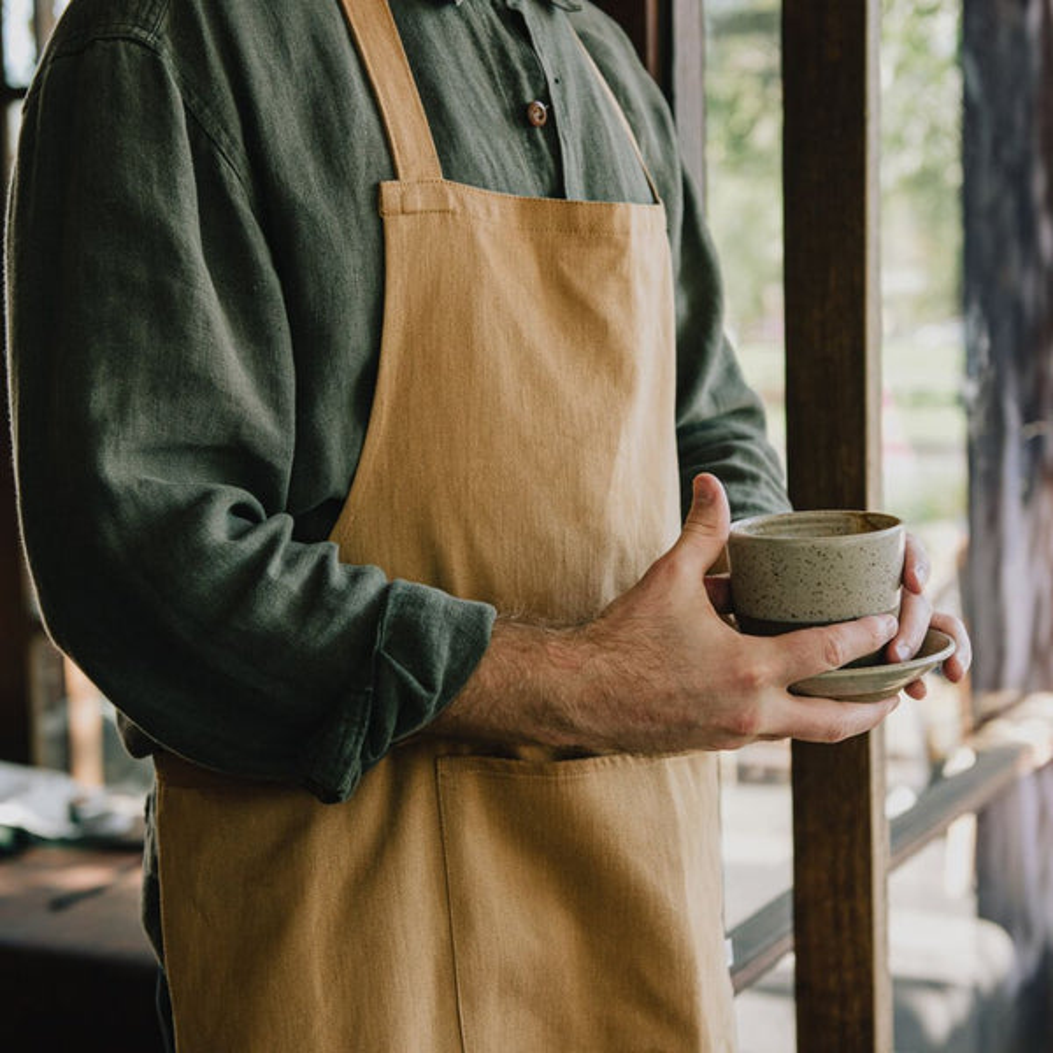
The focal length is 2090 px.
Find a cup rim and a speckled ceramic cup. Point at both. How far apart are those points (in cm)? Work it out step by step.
Cup rim: pixel (774, 518), depth ≈ 109.6 cm
Speckled ceramic cup: pixel (815, 569), depth ≈ 103.2 cm
Difference across the image ≈ 2.8 cm
Depth difference = 109.6 − 103.2 = 6.4 cm
Total distance = √(difference across the image² + depth difference²) = √(2.8² + 6.4²) = 7.0 cm
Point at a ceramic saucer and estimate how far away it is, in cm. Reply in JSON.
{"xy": [878, 674], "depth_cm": 103.4}
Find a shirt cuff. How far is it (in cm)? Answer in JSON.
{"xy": [401, 683], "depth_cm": 98.0}
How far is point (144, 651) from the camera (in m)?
0.987
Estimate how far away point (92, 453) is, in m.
0.958
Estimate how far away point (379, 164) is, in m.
1.054
